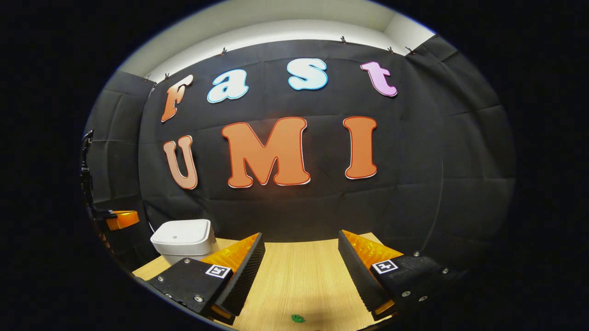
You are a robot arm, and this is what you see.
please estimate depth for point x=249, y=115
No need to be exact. 58 cm.
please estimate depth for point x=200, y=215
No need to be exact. 60 cm.
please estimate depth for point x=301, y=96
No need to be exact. 58 cm.
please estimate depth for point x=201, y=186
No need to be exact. 60 cm.
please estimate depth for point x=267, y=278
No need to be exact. 41 cm.
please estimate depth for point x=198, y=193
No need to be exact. 60 cm.
